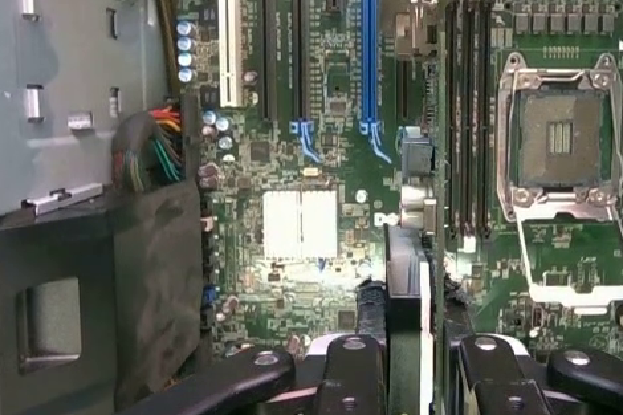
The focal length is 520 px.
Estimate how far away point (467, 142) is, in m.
0.317
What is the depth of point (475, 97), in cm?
31.5
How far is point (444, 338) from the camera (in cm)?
12.3
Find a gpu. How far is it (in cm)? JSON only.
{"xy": [408, 316], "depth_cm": 13.2}
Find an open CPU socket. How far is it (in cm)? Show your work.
Position in the image: (560, 131)
Edges: (553, 69), (576, 312)
Size in pixels = √((576 − 553)² + (312 − 69)²) = 244 px
True size ≈ 13.9 cm
Depth = focal length × true size ÷ size in pixels = 520 × 13.9 ÷ 244 = 29.6 cm
